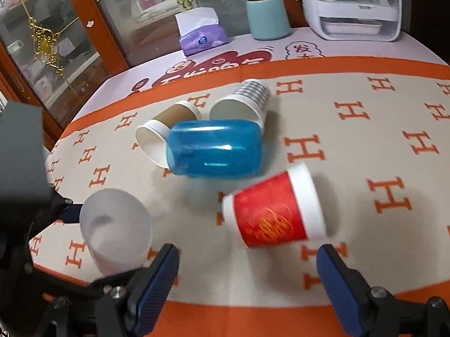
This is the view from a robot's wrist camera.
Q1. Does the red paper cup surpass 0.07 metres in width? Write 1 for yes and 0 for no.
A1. 0

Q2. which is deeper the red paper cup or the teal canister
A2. Looking at the red paper cup and the teal canister, the one further back is the teal canister.

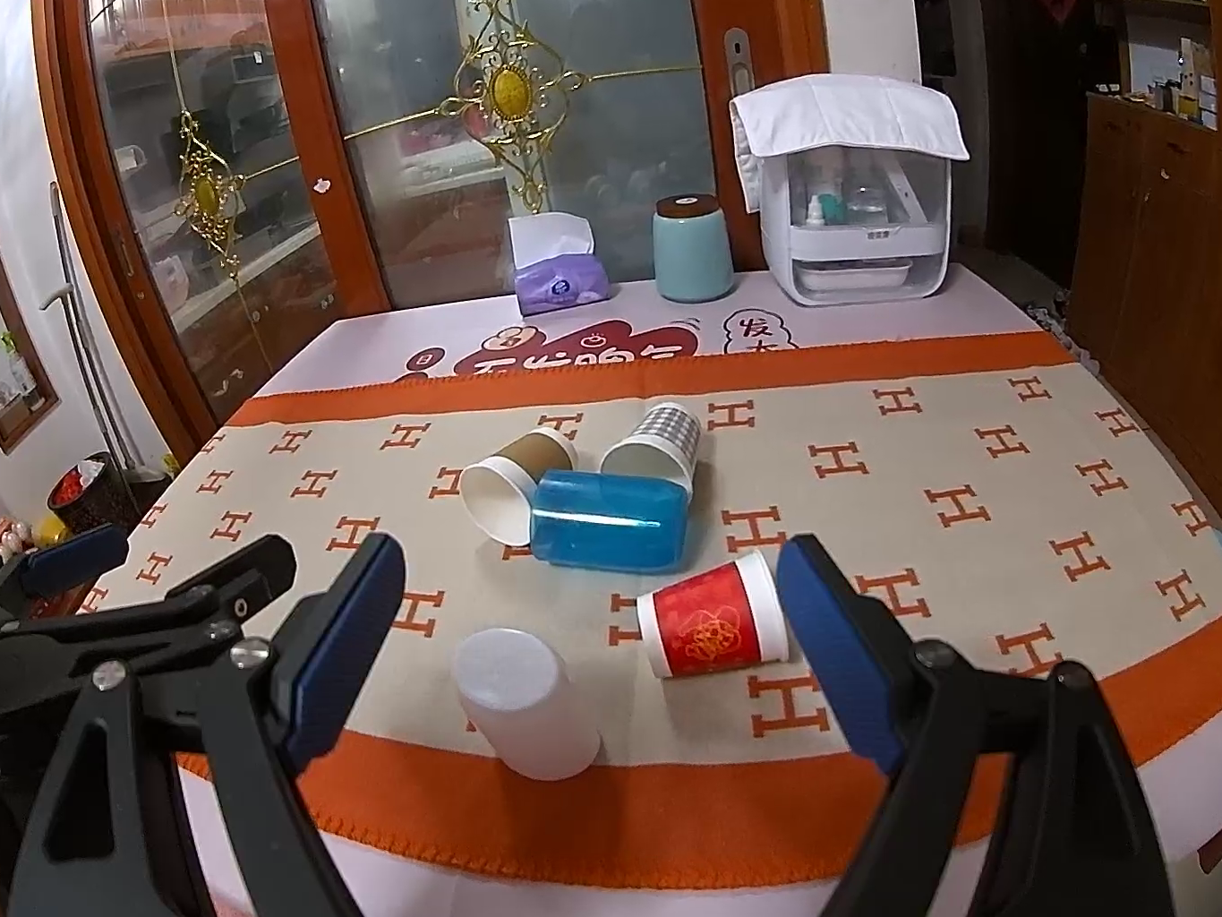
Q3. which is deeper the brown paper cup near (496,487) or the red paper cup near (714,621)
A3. Looking at the brown paper cup near (496,487) and the red paper cup near (714,621), the one further back is the brown paper cup.

